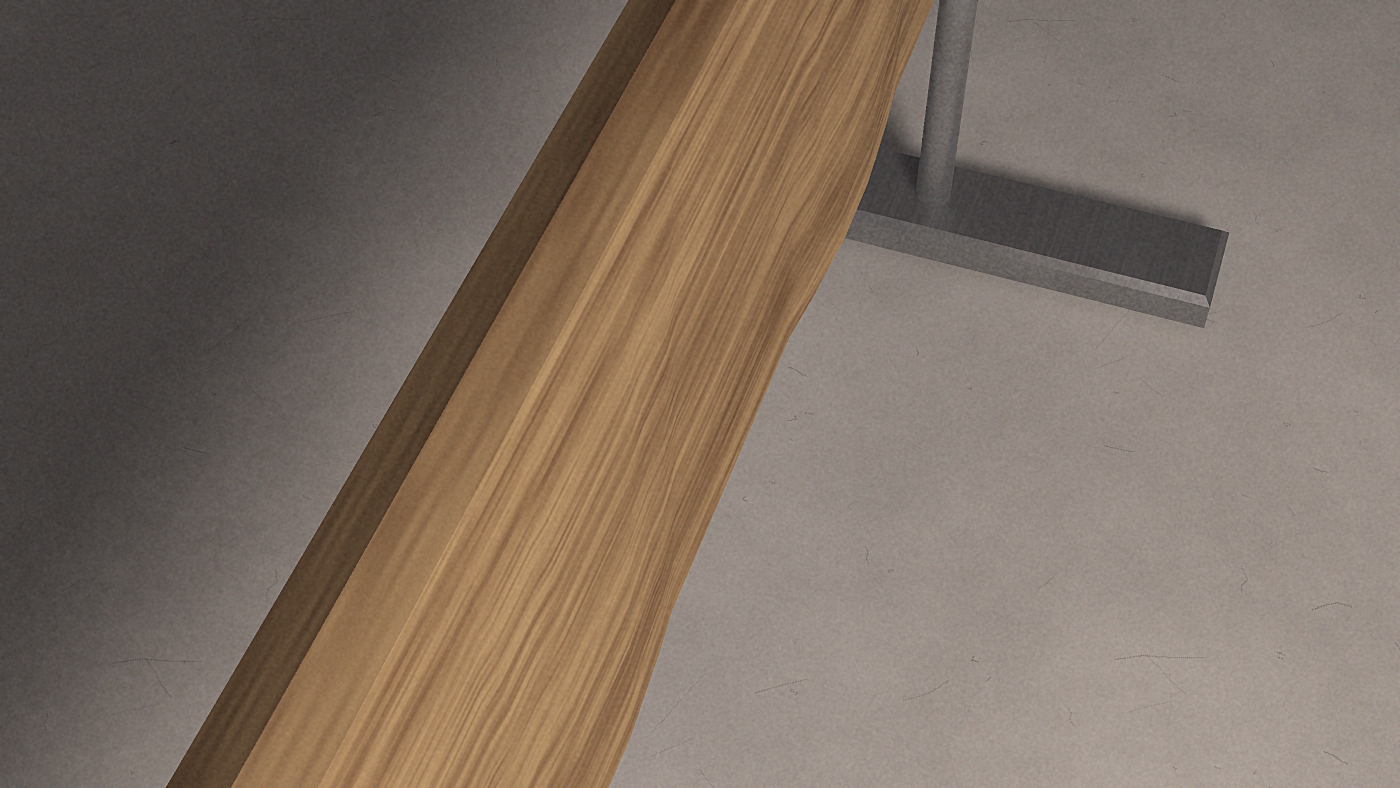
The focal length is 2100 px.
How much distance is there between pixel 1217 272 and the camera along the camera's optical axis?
56.3 cm

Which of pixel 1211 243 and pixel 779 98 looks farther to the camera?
pixel 1211 243

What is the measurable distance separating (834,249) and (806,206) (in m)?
0.027

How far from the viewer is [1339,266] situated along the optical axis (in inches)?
22.83

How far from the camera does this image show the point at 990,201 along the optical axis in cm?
57.8

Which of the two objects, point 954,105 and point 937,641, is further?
point 954,105

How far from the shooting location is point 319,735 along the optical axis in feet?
0.665

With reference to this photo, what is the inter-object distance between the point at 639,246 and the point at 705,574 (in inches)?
10.05

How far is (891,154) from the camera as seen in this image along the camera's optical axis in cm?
59.0

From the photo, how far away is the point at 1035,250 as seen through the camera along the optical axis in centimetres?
56.6

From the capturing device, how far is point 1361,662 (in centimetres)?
49.4

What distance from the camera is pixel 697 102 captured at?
271 millimetres

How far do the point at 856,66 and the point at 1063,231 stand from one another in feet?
0.737

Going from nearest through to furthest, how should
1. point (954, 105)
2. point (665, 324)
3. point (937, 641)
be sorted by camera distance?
1. point (665, 324)
2. point (937, 641)
3. point (954, 105)

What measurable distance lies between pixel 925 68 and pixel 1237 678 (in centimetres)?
22.5

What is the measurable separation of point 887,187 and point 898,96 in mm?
54

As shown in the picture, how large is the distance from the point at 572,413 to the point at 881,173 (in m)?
0.347

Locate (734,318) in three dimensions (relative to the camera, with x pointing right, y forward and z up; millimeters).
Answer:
(5, 322, 12)

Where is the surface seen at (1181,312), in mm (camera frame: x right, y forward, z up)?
(129, 560, 22)

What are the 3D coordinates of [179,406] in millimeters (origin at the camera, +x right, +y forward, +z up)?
(-134, 541, -3)

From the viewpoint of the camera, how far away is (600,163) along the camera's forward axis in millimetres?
255

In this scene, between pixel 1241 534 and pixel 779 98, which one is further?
pixel 1241 534

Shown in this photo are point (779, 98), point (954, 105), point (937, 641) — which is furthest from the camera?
point (954, 105)
